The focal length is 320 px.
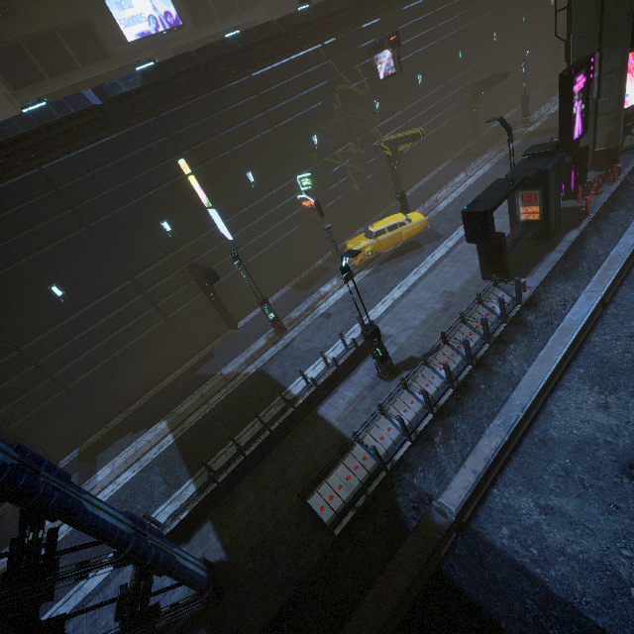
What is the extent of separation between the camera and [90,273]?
16219mm

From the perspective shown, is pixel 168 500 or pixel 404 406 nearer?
pixel 404 406

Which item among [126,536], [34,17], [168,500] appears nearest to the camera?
[126,536]

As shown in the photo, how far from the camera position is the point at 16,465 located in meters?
5.61

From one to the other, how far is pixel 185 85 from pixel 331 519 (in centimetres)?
2121

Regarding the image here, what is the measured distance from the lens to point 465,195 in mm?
22547

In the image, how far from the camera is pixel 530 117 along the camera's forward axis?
99.0ft

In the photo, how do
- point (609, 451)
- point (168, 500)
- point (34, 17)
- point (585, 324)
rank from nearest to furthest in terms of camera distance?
point (609, 451) < point (585, 324) < point (168, 500) < point (34, 17)

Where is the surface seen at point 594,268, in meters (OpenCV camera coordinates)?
(12.04, -2.08, 13.73)

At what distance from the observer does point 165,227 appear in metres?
17.7

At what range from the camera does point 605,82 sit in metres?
15.6

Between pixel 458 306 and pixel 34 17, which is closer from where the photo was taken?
pixel 458 306

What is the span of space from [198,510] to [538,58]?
170 ft

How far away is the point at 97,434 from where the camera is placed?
17.8m

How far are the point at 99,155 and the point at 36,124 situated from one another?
99.6 inches

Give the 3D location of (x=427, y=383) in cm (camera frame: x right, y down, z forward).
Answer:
(376, 228, 1080)

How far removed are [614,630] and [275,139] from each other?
78.2 feet

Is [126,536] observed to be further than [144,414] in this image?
No

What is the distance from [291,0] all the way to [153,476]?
44.5 meters

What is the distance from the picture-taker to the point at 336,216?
80.1ft

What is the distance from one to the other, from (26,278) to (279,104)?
660 inches

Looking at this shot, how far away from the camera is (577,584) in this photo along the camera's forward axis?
7055 mm

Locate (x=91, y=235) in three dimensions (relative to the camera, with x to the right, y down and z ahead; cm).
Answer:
(-1117, -405, 1571)
